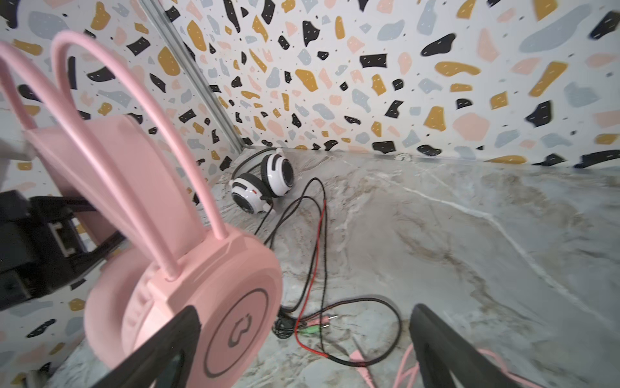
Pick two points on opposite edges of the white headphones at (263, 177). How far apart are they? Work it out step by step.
Physical span ≈ 15.0 cm
Endpoints: (237, 204), (284, 157)
Span in pixels = √((284 − 237)² + (204 − 157)²) = 66 px
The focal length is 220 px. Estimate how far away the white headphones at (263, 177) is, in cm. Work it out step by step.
Depth = focal length × physical span ÷ span in pixels = 220 × 15.0 ÷ 66 = 50.0 cm
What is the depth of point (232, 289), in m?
0.116
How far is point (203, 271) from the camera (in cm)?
11.0
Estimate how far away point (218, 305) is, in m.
0.111
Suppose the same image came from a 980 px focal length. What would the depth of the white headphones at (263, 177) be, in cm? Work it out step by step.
Depth = focal length × physical span ÷ span in pixels = 980 × 15.0 ÷ 66 = 222.7 cm
